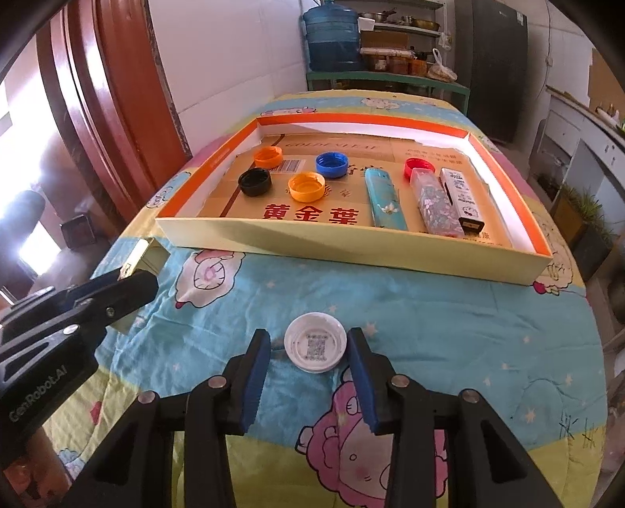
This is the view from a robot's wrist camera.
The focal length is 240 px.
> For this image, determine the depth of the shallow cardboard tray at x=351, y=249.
0.145m.
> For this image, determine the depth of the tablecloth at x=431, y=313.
0.127m.
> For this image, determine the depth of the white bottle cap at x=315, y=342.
0.118m.
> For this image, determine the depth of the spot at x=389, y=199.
0.177m.
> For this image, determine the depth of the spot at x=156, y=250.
0.124m.
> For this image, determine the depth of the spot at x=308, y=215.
0.191m.
